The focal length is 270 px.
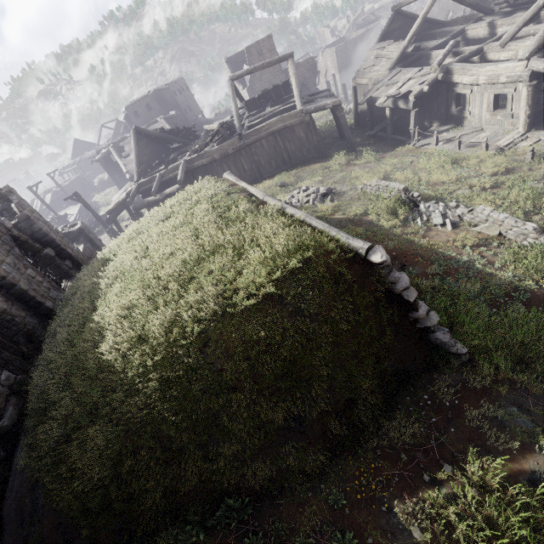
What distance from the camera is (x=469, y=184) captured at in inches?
449

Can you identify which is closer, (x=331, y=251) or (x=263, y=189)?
(x=331, y=251)

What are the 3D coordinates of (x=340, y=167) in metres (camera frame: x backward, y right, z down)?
(-17.61, 4.43, -6.80)

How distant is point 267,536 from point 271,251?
4375 mm

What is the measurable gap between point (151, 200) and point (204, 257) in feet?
55.3

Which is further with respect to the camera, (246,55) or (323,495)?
(246,55)

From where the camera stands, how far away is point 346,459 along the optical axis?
4.57 m

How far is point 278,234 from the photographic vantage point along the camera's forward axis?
5.34 m

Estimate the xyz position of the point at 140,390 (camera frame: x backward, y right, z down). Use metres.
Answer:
(-4.40, -2.12, 1.92)

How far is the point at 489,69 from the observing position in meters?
13.8

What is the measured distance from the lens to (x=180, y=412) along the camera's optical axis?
4.25 m

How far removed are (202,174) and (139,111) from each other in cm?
2998

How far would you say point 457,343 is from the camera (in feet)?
17.7

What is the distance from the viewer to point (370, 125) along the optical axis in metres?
20.9

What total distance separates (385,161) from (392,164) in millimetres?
528

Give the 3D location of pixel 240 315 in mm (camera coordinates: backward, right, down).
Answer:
(-4582, -523, 737)

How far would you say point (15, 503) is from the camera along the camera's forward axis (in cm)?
477

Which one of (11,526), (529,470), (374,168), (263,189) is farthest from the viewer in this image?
(263,189)

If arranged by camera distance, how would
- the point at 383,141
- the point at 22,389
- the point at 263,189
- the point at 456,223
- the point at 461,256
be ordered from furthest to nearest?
the point at 383,141
the point at 263,189
the point at 456,223
the point at 461,256
the point at 22,389

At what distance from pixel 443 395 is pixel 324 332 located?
2.61 m

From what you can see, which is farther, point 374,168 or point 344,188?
point 374,168

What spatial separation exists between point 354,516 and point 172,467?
284 cm

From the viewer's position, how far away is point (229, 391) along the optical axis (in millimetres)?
4379
